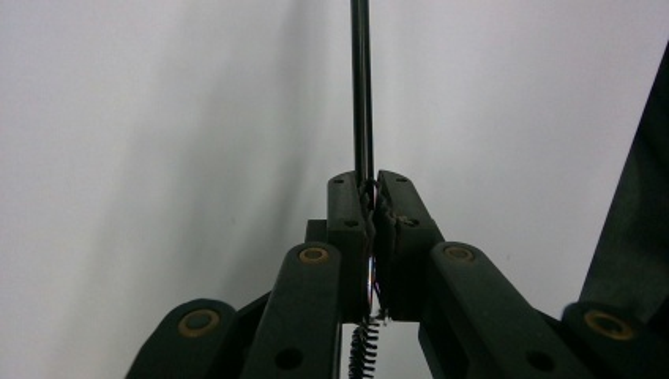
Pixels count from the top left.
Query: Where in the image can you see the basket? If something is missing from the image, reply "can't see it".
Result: can't see it
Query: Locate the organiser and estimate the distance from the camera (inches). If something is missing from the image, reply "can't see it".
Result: can't see it
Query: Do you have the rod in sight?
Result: yes
